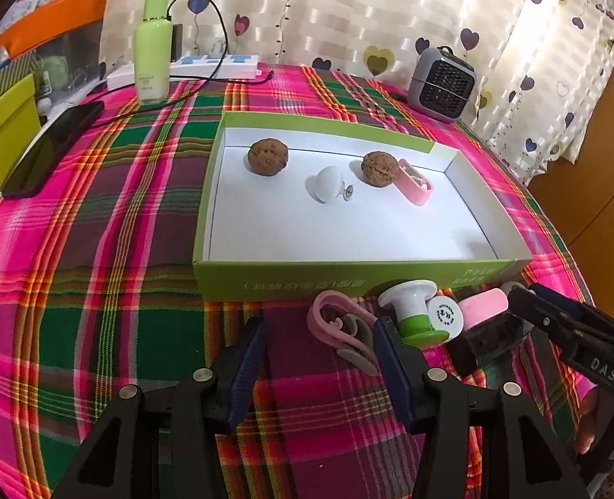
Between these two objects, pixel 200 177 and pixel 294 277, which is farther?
pixel 200 177

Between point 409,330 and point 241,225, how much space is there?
0.377 feet

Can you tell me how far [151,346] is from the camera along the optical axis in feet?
0.352

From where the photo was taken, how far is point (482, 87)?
0.461 meters

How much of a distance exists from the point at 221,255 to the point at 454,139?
41.3cm

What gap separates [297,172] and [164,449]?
0.203 meters

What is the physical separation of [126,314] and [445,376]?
0.479ft

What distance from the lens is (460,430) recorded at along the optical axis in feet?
0.149

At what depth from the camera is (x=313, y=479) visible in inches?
3.35

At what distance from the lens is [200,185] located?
17.7 centimetres

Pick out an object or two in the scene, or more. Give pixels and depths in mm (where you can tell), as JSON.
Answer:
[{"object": "white knob", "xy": [327, 182], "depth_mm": 185}, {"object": "pink holder", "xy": [415, 184], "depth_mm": 203}, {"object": "small grey heater", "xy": [440, 85], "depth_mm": 350}, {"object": "black phone", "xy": [53, 149]}, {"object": "pink clip", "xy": [336, 325]}, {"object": "white-green stopper", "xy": [413, 313], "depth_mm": 125}]

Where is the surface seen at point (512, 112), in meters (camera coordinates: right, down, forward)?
(0.700, -0.482, 0.611)

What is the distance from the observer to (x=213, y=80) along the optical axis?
0.309 m

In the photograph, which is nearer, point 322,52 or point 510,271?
point 510,271

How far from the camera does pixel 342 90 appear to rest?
0.375m

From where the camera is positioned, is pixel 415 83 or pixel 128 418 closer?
pixel 128 418

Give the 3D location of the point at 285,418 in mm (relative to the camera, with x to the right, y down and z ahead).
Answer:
(-11, 76, 102)

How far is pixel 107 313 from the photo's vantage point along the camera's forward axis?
0.110 metres
